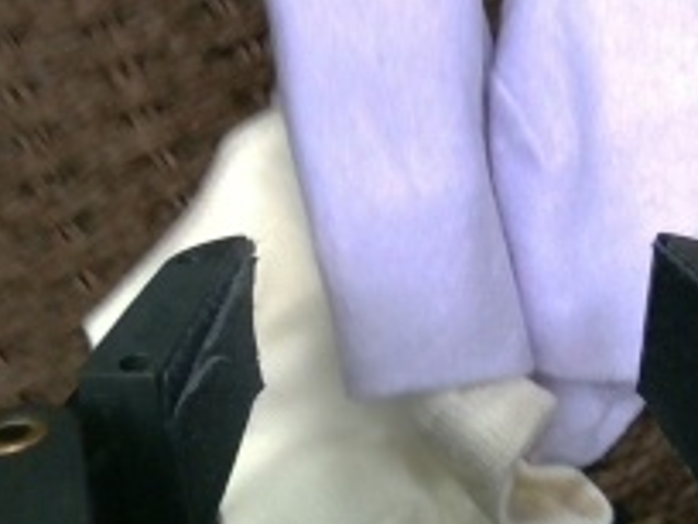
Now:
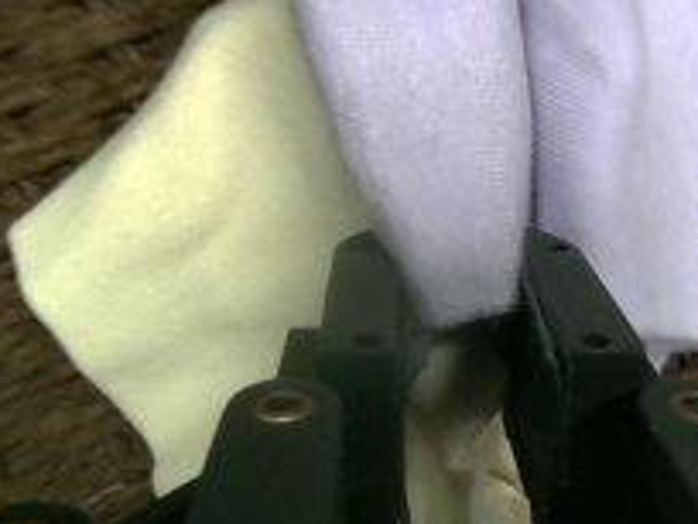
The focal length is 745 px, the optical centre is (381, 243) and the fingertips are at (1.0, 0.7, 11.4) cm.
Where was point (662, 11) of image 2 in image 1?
[621, 88]
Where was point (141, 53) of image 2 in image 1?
[176, 157]
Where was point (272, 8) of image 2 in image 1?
[279, 130]
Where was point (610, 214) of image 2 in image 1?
[555, 280]
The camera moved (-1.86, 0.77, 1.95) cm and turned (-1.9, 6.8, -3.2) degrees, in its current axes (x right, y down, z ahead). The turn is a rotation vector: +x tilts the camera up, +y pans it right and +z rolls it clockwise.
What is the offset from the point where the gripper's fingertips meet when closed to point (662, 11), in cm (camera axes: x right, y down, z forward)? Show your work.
Match in image 1: (621, 88)
Lens distortion: small
Corrected for the turn = (621, 88) rotated by (1.9, -6.8, 3.2) degrees = (537, 78)
Parallax in x = 537 - 662 = -125 px
Pixels from centre = 537 - 381 = 156 px
Depth = (focal length · move right - pixels from centre · move ahead) / parallax = (745 · (-1.86) - 156 · 1.95) / (-125) = (-1385.7 - 304.2) / (-125) = -1689.9 / (-125) = 13.5 cm
Right of the camera = (x - centre x) · depth / focal length = (662 - 381) · 13.5 / 745 = 5.1 cm
Down from the camera = (y - centre y) · depth / focal length = (11 - 243) · 13.5 / 745 = -4.2 cm
From the fingertips = (right, down, depth) - fingertips = (5.1, -4.2, 13.5) - (1.0, 0.7, 11.4) = (4.1, -4.9, 2.1) cm
Between the fingers? no
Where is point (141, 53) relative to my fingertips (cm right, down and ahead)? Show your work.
Match in image 1: (176, 157)
Lens distortion: small
Corrected for the turn = (176, 157) rotated by (1.9, -6.8, 3.2) degrees = (82, 113)
Parallax in y = 113 - 53 = 60 px
Pixels from centre = 113 - 243 = -130 px
Depth = (focal length · move down - pixels from centre · move ahead) / parallax = (745 · 0.77 - (-130) · 1.95) / 60 = (573.65 - (-253.5)) / 60 = 827.15 / 60 = 13.8 cm
Right of the camera = (x - centre x) · depth / focal length = (141 - 381) · 13.8 / 745 = -4.4 cm
Down from the camera = (y - centre y) · depth / focal length = (53 - 243) · 13.8 / 745 = -3.5 cm
From the fingertips = (right, down, depth) - fingertips = (-4.4, -3.5, 13.8) - (1.0, 0.7, 11.4) = (-5.4, -4.2, 2.4) cm
Between the fingers? no
